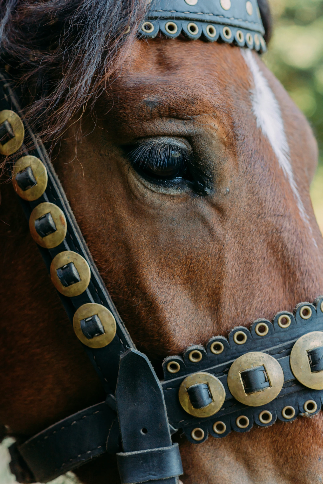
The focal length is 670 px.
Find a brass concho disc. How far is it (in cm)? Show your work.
Position in the image: (249, 365)
Opposite edges: (228, 386), (282, 370)
Size in pixels = √((282 − 228)² + (386 − 370)²) = 56 px
Actual size ≈ 4.1 cm
Distance from the camera = focal length × actual size ÷ size in pixels = 670 × 4.1 ÷ 56 = 49.1 cm
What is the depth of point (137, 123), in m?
0.48
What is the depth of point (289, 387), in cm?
49.1
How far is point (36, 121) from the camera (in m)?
0.51
